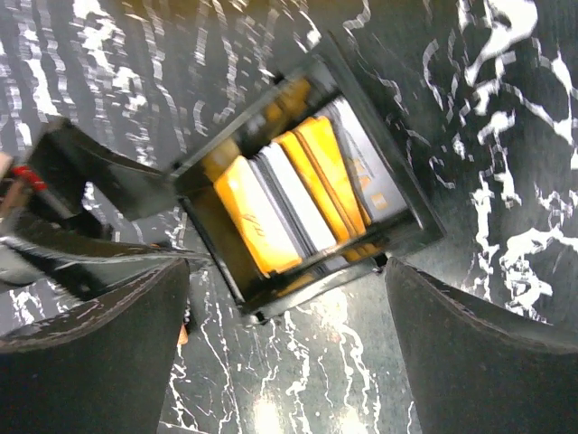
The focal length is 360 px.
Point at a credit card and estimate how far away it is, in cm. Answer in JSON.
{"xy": [244, 198], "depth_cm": 27.5}
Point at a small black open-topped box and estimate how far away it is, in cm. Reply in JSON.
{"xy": [323, 74], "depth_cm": 20.0}
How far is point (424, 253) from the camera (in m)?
0.252
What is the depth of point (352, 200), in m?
0.248
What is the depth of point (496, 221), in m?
0.229
